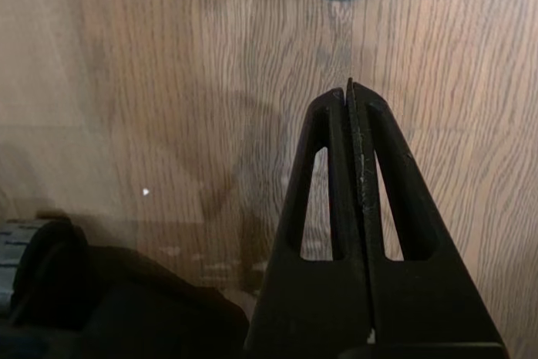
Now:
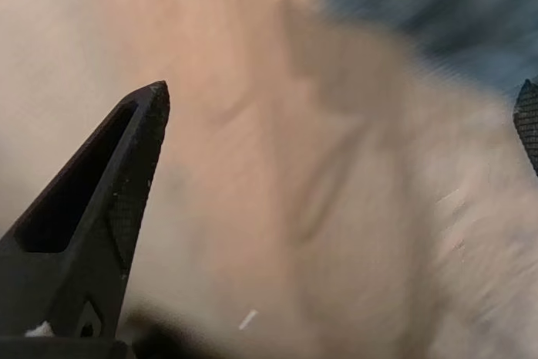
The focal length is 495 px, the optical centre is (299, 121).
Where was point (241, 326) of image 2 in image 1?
[137, 208]
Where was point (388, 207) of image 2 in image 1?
[243, 52]
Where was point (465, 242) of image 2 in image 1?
[291, 71]
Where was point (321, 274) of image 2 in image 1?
[201, 126]
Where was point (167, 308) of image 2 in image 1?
[69, 208]
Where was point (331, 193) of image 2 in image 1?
[208, 48]
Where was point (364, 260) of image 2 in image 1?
[231, 104]
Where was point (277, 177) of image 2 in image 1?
[171, 41]
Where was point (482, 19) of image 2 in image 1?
out of view
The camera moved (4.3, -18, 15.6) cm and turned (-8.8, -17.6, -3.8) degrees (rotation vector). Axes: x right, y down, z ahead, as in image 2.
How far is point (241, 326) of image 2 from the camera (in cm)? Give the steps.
In image 1: (137, 208)
Lens distortion: small
With the camera's turn undone = (137, 208) rotated by (8.8, 17.6, 3.8) degrees = (293, 123)
Shift in y = 123 − 326 = -203 px
Pixels from centre = 123 − 121 = 2 px
Depth = (focal length × move down − pixels from centre × move ahead) / shift = (495 × (-18) − 2 × 15.6) / (-203) = (-8910 − 31.2) / (-203) = -8941.2 / (-203) = 44.0 cm
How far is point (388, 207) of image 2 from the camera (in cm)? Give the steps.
In image 1: (243, 52)
Lens distortion: small
With the camera's turn undone = (243, 52) rotated by (8.8, 17.6, 3.8) degrees = (405, -29)
Shift in y = -29 − 207 = -236 px
Pixels from centre = -29 − 121 = -150 px
Depth = (focal length × move down − pixels from centre × move ahead) / shift = (495 × (-18) − (-150) × 15.6) / (-236) = (-8910 − (-2340)) / (-236) = -6570 / (-236) = 27.8 cm
